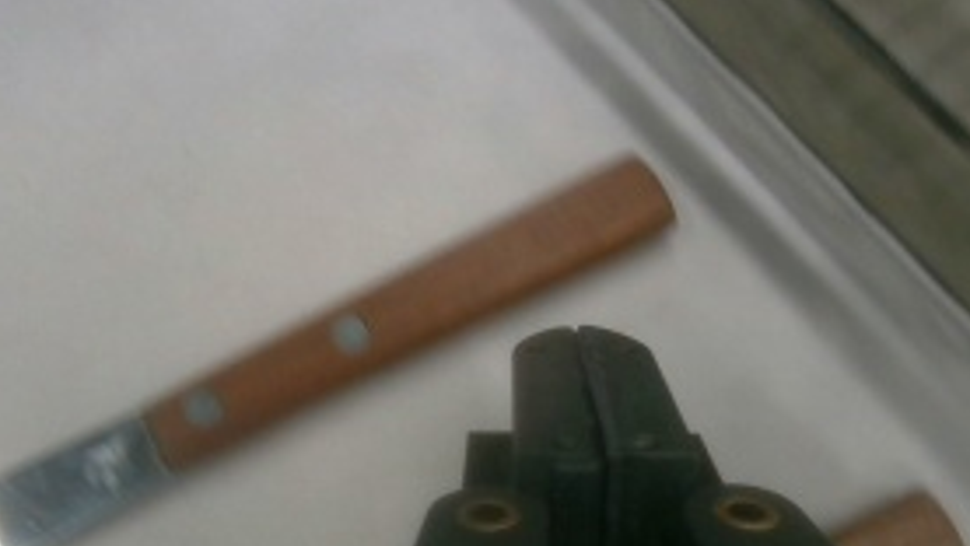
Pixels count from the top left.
Prompt: Tell me how far into the scene the knife handle at (607, 211) sits, measured from the camera. (in inches) Tell me briefly.
Response: Seen from the camera, the knife handle at (607, 211) lies at a depth of 5.4 in.

Prompt: So how long's the knife handle at (607, 211)? (in inches) Tell me briefly.
Response: Taking its longest dimension, the knife handle at (607, 211) measures about 3.8 in.

Prompt: How wide is the knife handle at (607, 211), for grasping purposes? (in inches) Tell me briefly.
Response: The real-world width of the knife handle at (607, 211) is close to 0.5 in.

